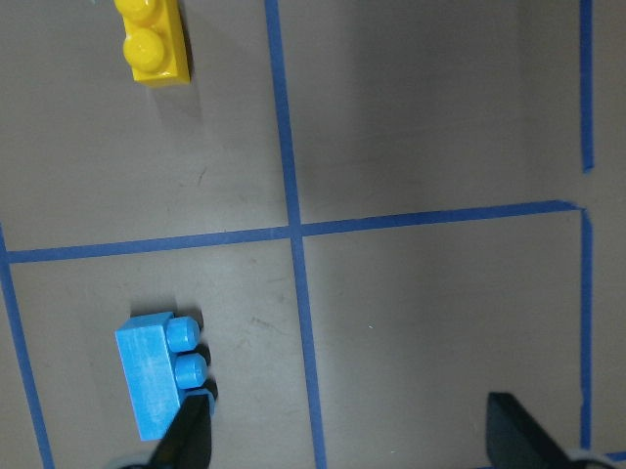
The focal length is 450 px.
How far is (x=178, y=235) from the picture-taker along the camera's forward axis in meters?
0.367

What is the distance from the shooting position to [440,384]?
39.5cm

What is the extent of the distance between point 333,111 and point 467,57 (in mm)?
110

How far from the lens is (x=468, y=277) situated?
1.241ft

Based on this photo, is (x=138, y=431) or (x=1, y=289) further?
(x=138, y=431)

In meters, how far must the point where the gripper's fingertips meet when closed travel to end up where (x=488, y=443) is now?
0.046

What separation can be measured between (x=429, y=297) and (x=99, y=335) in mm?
279

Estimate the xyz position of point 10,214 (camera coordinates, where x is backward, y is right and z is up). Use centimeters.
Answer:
(-36.1, -24.3, 1.8)

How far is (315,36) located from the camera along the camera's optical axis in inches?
13.45

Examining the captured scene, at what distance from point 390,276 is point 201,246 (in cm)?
15.7

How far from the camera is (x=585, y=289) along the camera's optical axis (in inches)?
15.07

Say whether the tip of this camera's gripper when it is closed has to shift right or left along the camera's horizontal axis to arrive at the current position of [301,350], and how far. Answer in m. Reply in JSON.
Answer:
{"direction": "left", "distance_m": 0.024}

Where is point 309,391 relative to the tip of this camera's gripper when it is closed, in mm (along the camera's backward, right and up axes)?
(-234, -18, -77)

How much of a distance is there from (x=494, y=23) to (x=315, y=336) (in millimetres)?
284

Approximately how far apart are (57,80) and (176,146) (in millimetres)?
100

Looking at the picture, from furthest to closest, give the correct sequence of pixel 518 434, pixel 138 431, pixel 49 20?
pixel 138 431
pixel 49 20
pixel 518 434

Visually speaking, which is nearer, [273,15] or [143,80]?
[143,80]

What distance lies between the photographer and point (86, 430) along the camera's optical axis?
0.396 metres

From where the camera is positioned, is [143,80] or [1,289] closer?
[143,80]

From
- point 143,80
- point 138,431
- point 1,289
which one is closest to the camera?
point 143,80

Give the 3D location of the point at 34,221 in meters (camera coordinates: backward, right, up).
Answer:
(-0.362, -0.225, 0.012)

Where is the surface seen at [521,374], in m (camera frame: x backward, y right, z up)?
(-0.395, 0.180, -0.121)

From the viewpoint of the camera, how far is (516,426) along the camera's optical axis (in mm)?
123

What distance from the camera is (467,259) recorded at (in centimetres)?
37.5

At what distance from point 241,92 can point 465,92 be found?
0.173 metres

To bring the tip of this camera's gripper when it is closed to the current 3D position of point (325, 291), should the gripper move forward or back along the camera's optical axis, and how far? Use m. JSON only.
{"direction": "forward", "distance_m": 0.218}

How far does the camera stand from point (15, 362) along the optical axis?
0.384 meters
